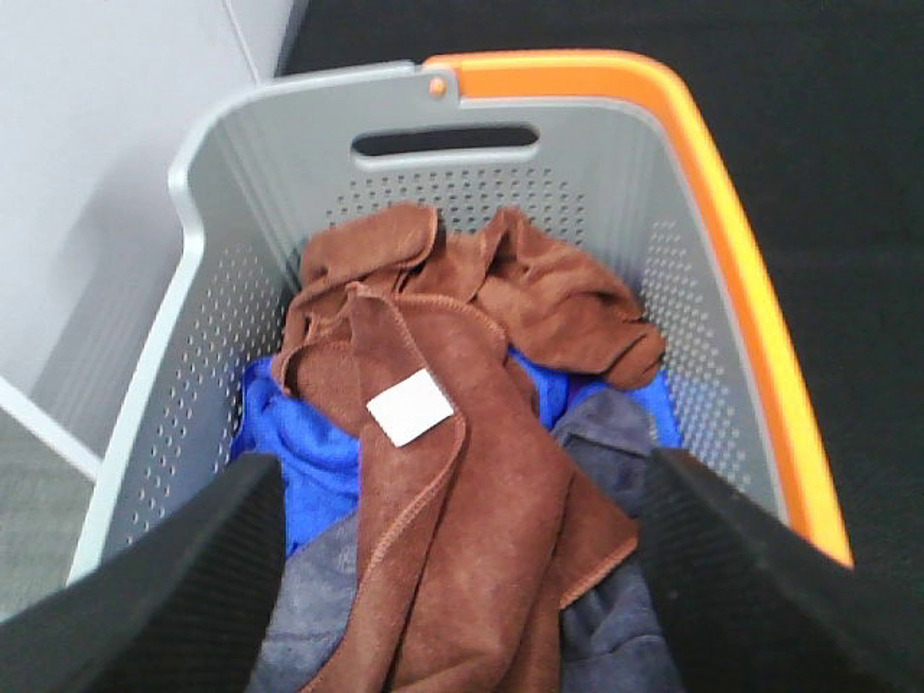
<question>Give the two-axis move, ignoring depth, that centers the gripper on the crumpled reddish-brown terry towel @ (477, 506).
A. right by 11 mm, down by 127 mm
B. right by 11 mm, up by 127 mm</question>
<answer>A. right by 11 mm, down by 127 mm</answer>
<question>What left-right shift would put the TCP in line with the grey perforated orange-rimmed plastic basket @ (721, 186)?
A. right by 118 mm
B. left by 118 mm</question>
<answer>A. right by 118 mm</answer>
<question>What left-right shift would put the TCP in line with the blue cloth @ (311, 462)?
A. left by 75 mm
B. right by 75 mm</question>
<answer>A. left by 75 mm</answer>
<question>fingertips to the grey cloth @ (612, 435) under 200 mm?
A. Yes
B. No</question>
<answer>B. No</answer>
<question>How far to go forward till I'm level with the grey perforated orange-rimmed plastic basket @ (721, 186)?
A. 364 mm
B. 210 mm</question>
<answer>B. 210 mm</answer>
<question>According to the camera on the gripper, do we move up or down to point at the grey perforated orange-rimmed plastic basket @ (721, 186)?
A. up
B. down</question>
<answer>A. up</answer>
